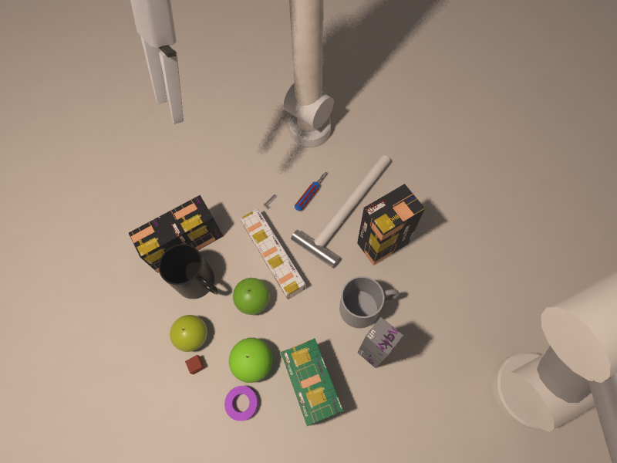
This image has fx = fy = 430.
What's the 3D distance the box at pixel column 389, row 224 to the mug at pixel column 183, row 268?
My estimate is 45.0 centimeters.
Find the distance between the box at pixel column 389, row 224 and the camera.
75.8 centimeters from the camera.
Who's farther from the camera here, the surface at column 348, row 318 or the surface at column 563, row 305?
The surface at column 348, row 318 is the more distant one.
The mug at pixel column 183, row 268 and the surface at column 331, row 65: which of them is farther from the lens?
The surface at column 331, row 65 is deeper.
